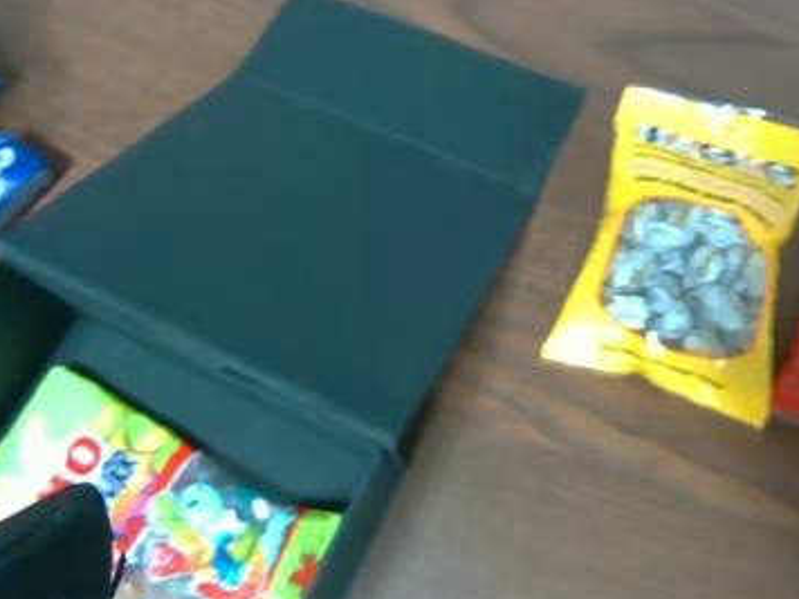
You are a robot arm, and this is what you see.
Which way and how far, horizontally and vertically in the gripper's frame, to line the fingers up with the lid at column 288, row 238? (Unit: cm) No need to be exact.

Left 8 cm; down 6 cm

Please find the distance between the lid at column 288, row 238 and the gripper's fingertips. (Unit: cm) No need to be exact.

28 cm

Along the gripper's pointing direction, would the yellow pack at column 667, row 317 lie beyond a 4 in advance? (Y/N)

Y

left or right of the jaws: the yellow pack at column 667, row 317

Right

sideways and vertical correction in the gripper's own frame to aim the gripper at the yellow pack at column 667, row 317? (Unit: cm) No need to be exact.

Right 10 cm; down 10 cm

